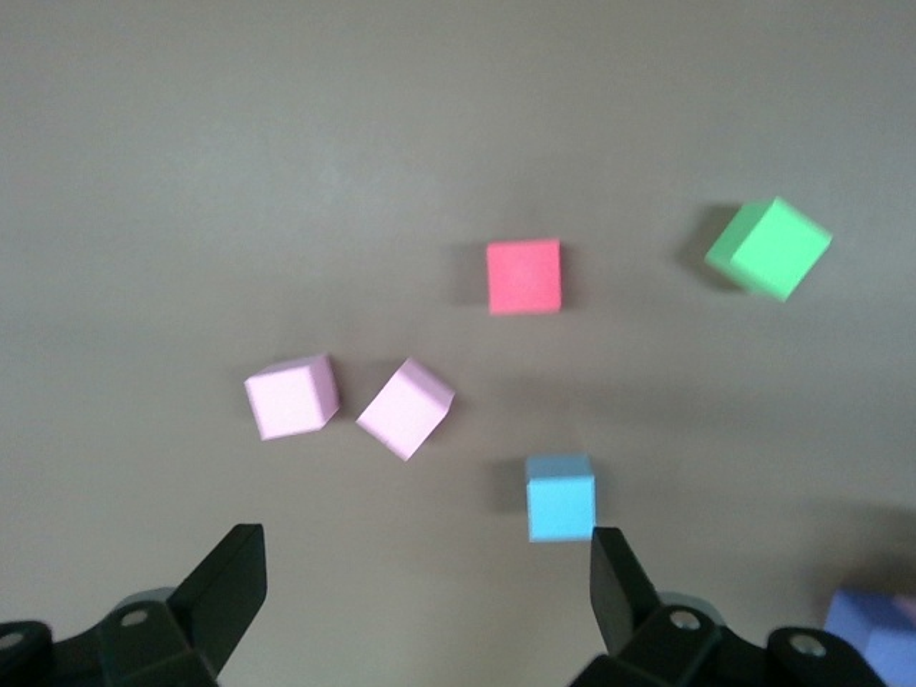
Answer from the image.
Input: Getting the pink block near 411,404 to the green block near 770,244 means moving it which way on screen, right or left?
Output: right
Input: If the goal is alignment with the red block near 523,268, is the correct sideways move for the gripper right or left?
Output: right
Input: To bring the pink block near 411,404 to the blue block near 561,480, is the motion to the right or to the left in the image?
Output: right
Input: If the green block near 770,244 is your reference, is the pink block near 411,404 up or down in this image?
Output: down
Input: Say whether the blue block near 561,480 appears up or down from the red block near 523,268 in the image.
Output: down
